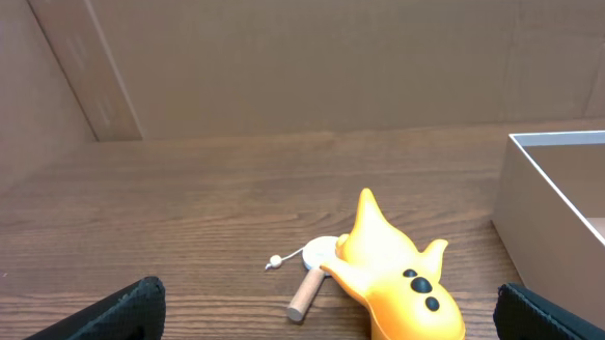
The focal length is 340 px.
By how much, and which way, is the yellow toy off to the side of the gripper in cm? Tell me briefly.
Best guess: 4.0 centimetres right.

Is the gripper going to be short of the yellow toy even after moving 20 centimetres in the direction it points? Answer yes or no.
No

